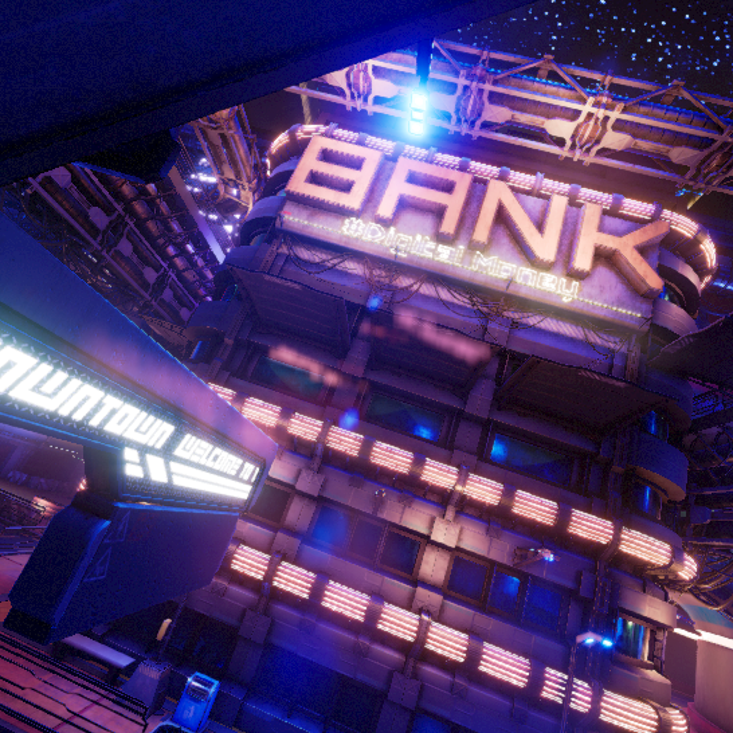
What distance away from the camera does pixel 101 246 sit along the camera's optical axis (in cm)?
2062

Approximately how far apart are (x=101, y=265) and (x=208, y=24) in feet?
76.6

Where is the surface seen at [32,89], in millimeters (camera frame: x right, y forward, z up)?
(-1796, 2250, 1494)

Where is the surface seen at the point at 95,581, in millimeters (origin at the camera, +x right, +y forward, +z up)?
(-1622, 2605, -1285)

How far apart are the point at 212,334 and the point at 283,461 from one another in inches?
255

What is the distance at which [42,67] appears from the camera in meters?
2.19

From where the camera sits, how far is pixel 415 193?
17.9 m

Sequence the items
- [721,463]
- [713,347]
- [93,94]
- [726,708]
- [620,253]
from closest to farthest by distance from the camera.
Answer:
1. [93,94]
2. [713,347]
3. [620,253]
4. [721,463]
5. [726,708]

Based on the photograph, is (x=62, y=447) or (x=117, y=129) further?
(x=62, y=447)

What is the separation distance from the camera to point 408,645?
1398cm

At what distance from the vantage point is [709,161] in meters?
16.8

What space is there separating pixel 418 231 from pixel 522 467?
1035cm

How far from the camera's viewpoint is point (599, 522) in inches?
562

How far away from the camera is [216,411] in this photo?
350 cm

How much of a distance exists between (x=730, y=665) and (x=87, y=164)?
185 feet

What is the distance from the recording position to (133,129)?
260 cm

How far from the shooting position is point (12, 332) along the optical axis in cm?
161

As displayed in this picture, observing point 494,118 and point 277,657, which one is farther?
point 494,118

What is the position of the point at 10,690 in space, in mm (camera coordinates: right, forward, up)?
(-9051, 11112, -8203)

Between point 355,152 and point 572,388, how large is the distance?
13.3 meters

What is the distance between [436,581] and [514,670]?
3.19m

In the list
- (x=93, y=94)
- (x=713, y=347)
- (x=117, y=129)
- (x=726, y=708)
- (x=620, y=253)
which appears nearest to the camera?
(x=93, y=94)
